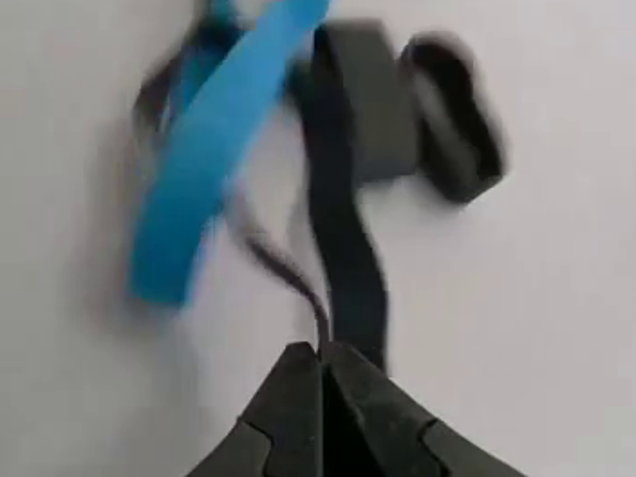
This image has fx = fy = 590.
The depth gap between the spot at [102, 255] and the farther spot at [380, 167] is thirty-three millimetres.
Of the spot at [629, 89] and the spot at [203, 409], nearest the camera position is the spot at [203, 409].
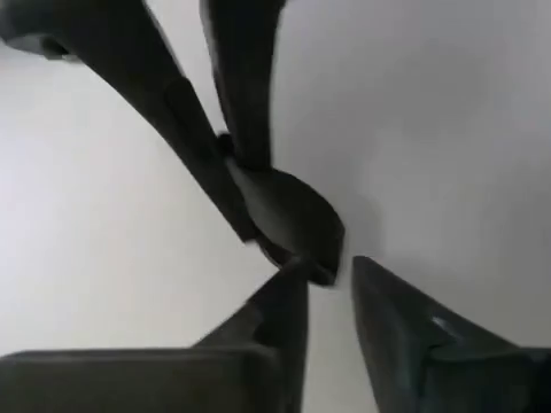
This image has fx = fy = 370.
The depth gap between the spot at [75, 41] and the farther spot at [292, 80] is ninety millimetres.
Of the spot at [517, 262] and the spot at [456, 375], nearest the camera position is the spot at [456, 375].
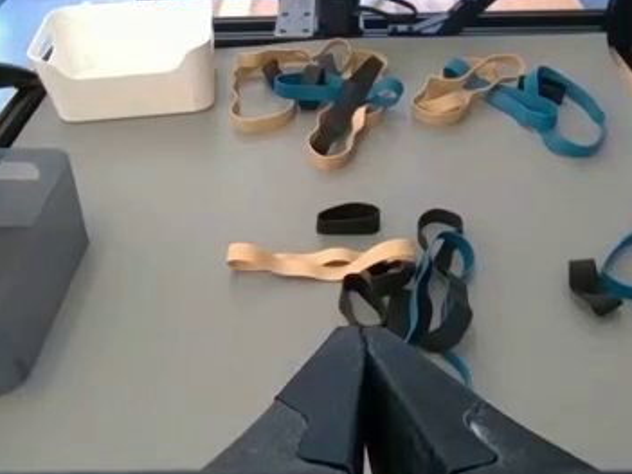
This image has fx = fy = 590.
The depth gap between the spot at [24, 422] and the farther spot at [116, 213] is one hundred fifty-five millimetres.
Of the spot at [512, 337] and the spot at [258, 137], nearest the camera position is the spot at [512, 337].
